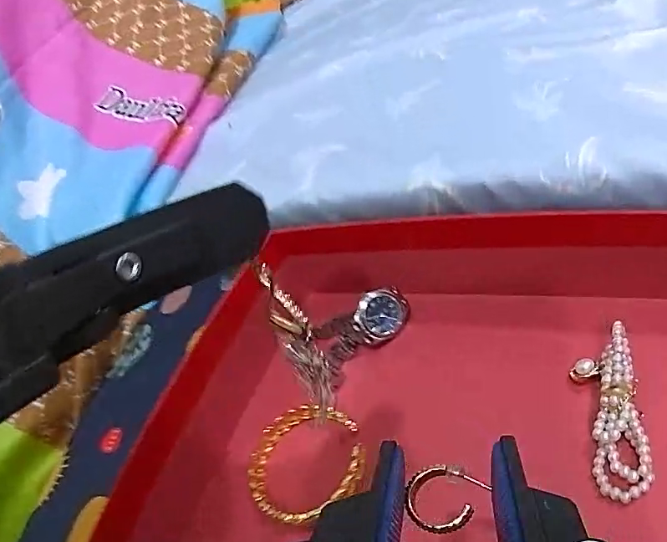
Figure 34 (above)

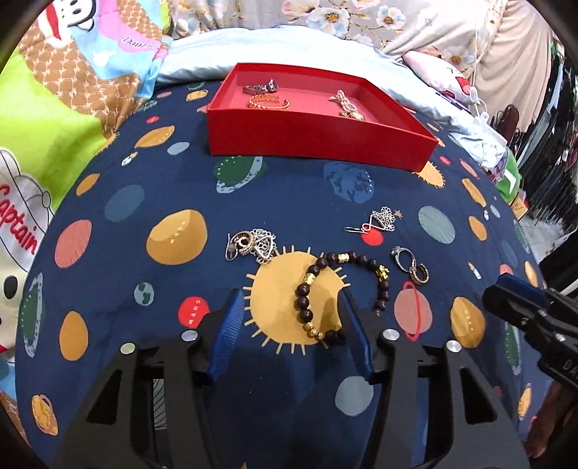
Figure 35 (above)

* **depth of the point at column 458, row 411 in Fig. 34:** 20.5 cm
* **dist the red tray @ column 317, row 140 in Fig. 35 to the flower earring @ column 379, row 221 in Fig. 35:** 9.2 cm
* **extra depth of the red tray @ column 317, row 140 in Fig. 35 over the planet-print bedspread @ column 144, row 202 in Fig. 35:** 3.8 cm
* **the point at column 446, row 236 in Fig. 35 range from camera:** 18.1 cm
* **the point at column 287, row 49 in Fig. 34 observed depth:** 61.8 cm
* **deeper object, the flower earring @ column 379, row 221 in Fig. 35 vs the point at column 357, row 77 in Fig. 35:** the point at column 357, row 77 in Fig. 35
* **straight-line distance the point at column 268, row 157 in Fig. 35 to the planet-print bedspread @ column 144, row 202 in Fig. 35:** 12.2 cm
